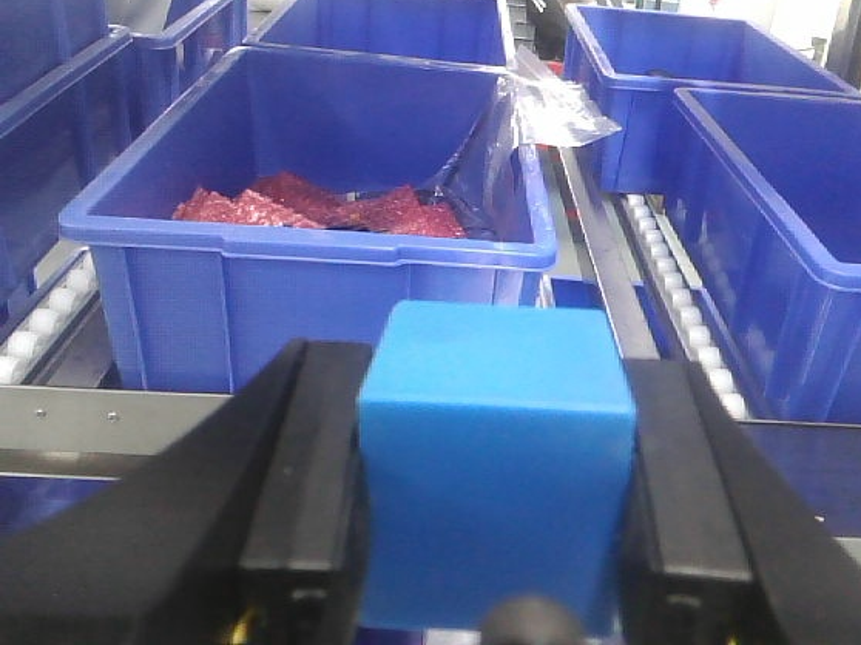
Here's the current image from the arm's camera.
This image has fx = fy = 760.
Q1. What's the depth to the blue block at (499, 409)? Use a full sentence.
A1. In this image, the depth of the blue block at (499, 409) is roughly 91 millimeters.

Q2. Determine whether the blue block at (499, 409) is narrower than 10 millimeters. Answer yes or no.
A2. No.

